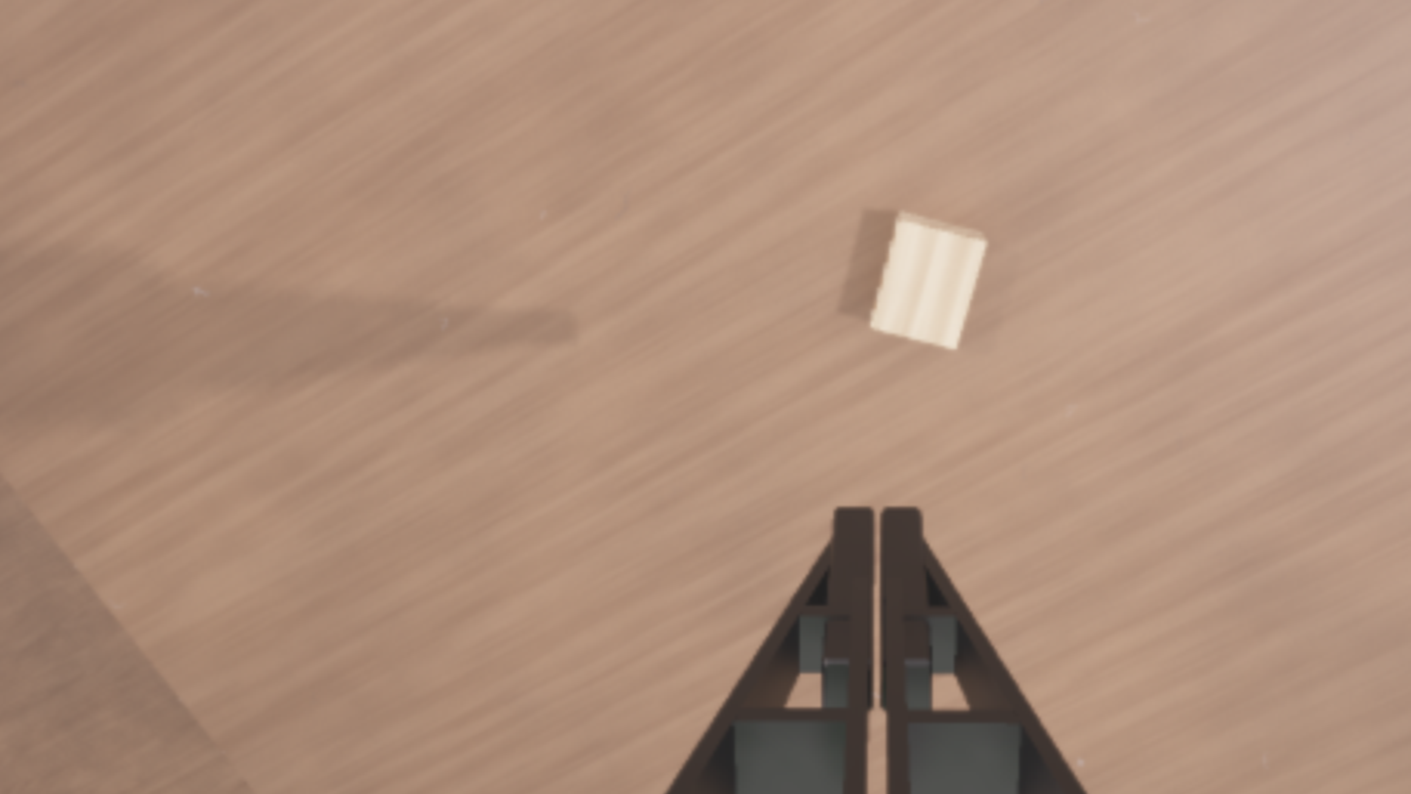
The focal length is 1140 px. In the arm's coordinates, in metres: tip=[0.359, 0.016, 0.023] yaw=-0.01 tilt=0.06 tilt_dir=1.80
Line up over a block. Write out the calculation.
Block: at (927, 279)
Spot straight below the gripper: (884, 344)
Gap right in the picture ≈ 0.010 m
Gap up in the picture ≈ 0.019 m
Picture right, in the arm's axes = (cos(yaw), sin(yaw)) = (cos(-0.01), sin(-0.01)) = (1.000, -0.010)
Picture up, in the arm's axes = (-sin(yaw), cos(yaw)) = (0.010, 1.000)
Move = gap right × picture right + gap up × picture up = 0.010 × (1.000, -0.010) + 0.019 × (0.010, 1.000) = (0.010, 0.019) m
Target = tip + move = (0.359, 0.016) + (0.010, 0.019) = (0.369, 0.035) m
Distance to move = √(0.010² + 0.019²) = 0.021 m
Lined up already (within 0.02 m)? 0.021 ≥ 0.02, so no
